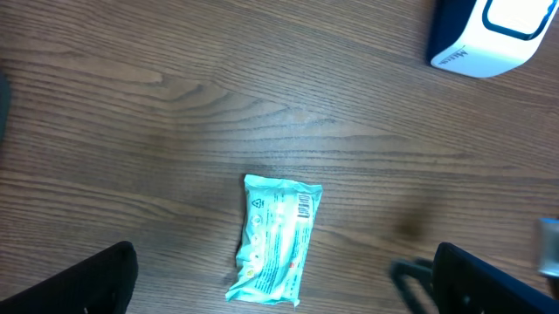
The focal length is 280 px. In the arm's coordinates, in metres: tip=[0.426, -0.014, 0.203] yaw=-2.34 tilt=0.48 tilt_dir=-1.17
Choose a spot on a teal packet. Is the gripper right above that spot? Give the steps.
Teal packet: at (282, 200)
Going straight down, the gripper lands at: (239, 186)
Offset right in the picture ≈ 0.042 m
Offset up in the picture ≈ -0.011 m
Picture right, in the arm's axes = (cos(yaw), sin(yaw)) = (cos(-2.34), sin(-2.34)) = (-0.696, -0.718)
Picture up, in the arm's axes = (-sin(yaw), cos(yaw)) = (0.718, -0.696)
Move = offset right × picture right + offset up × picture up = 0.042 × (-0.696, -0.718) + (-0.011) × (0.718, -0.696) = (-0.037, -0.023) m
New position = tip + move = (0.426, -0.014) + (-0.037, -0.023) = (0.389, -0.037) m
Distance to move = √((-0.037)² + (-0.023)²) = 0.044 m
Lined up (within 0.02 m)? 0.044 ≥ 0.02, so no
